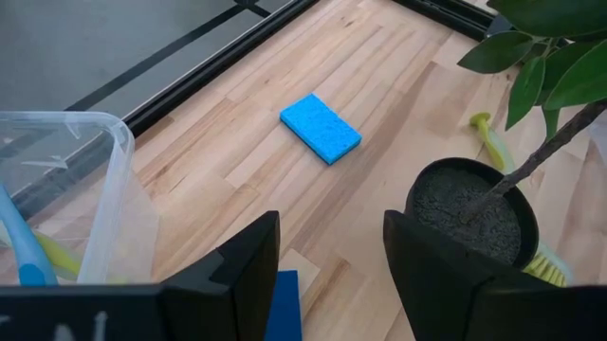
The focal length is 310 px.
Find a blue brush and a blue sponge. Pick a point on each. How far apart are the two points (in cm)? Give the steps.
Blue brush: at (36, 275), depth ≈ 23.9 cm
Blue sponge: at (327, 134), depth ≈ 41.8 cm
Gap across the image ≈ 27.6 cm
Depth gap = 41.8 − 23.9 = 17.9 cm
Distance = √(gap across the image² + depth gap²) = √(27.6² + 17.9²) = 32.9 cm
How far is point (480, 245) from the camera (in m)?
0.28
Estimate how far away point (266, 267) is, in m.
0.08
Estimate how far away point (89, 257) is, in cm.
18.2
